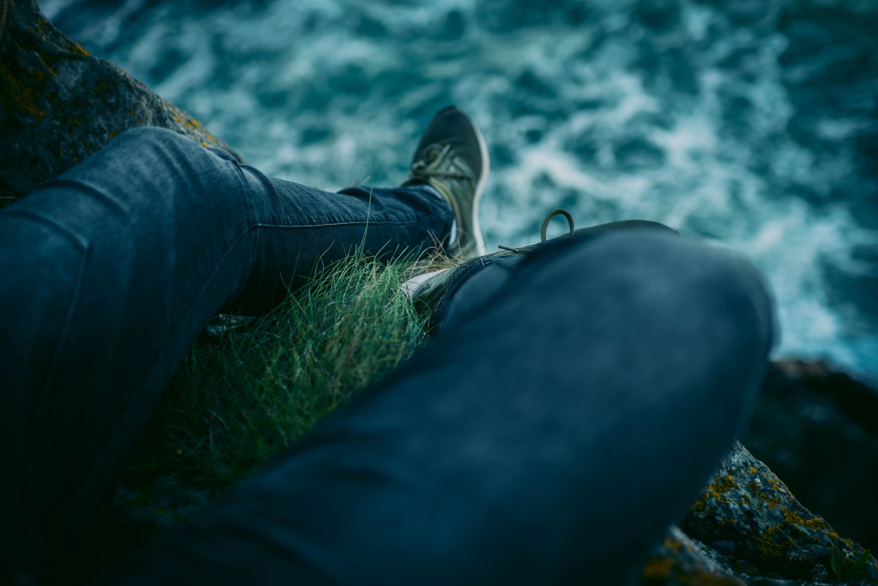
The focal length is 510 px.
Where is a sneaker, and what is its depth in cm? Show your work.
Location: (455, 174)
Endpoints: (444, 109), (470, 256)
Span in the image = √((470 − 444)² + (256 − 109)²) = 149 px
Real span ≈ 24.0 cm
Depth = focal length × real span / span in the image = 510 × 24.0 / 149 = 82.1 cm
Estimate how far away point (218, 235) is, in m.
0.353
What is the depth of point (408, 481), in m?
0.219
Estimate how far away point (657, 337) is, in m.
0.244
